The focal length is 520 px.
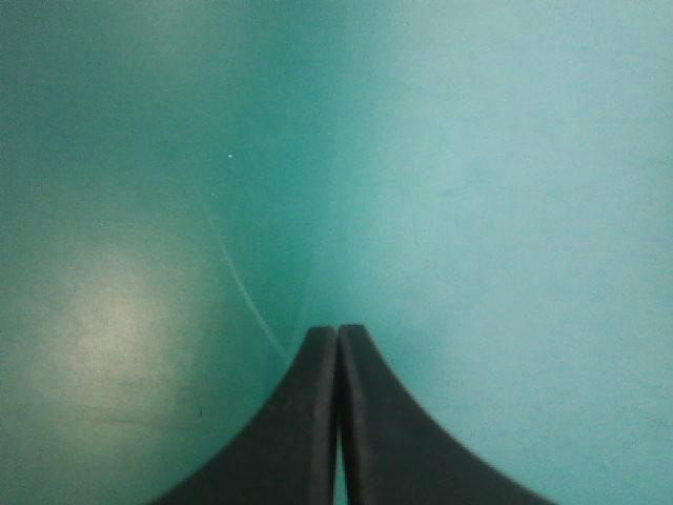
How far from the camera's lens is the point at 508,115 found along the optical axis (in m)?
0.209

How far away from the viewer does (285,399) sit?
0.279ft

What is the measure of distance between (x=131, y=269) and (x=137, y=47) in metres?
0.089

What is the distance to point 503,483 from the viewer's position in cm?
6.2

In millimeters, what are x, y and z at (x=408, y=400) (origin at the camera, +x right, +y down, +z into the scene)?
(12, 28, 85)

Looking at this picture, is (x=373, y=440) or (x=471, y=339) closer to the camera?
(x=373, y=440)

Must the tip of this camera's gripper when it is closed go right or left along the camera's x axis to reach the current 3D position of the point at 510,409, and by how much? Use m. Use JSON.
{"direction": "right", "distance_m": 0.066}

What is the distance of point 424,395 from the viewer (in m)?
0.198

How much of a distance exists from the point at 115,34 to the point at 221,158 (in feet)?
0.217

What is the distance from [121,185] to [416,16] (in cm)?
13.6

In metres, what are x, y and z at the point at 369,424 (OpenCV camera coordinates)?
(0.005, 0.029, 0.077)

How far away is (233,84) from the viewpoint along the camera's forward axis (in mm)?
209

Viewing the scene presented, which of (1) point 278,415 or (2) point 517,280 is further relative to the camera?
(2) point 517,280

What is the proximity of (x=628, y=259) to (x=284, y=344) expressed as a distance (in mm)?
138

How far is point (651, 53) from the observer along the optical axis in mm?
213

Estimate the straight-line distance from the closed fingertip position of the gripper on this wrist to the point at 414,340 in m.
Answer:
0.086

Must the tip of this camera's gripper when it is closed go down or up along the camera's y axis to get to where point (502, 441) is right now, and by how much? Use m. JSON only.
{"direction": "down", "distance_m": 0.049}

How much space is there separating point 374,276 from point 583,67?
119 millimetres

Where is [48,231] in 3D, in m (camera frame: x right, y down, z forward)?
(-0.109, 0.002, 0.202)

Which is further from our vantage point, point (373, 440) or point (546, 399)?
point (546, 399)

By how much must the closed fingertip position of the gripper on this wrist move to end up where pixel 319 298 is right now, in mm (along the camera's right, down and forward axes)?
(-7, -4, 81)

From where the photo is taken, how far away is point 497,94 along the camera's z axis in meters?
0.210

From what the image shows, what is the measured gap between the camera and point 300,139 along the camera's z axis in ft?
0.678

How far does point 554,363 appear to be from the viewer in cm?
20.0

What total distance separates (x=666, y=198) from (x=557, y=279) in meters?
0.054
